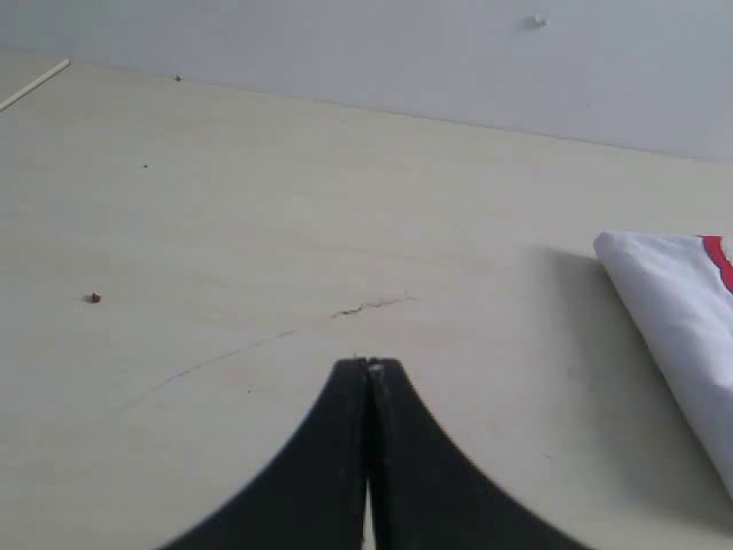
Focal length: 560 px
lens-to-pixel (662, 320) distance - 36.6 cm
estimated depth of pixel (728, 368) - 32.1 cm
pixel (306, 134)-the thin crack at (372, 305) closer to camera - The thin crack at (372, 305)
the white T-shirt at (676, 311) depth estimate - 36.6 cm
